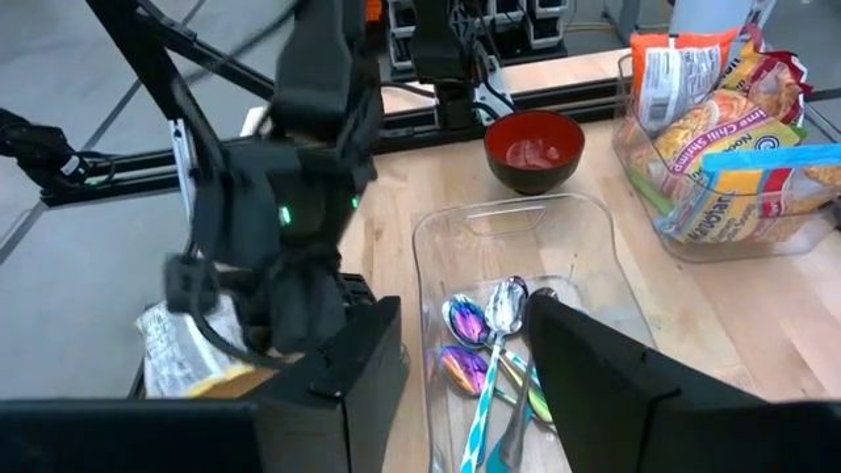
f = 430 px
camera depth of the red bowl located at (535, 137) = 52.7 centimeters
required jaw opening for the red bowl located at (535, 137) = 11.0 centimeters
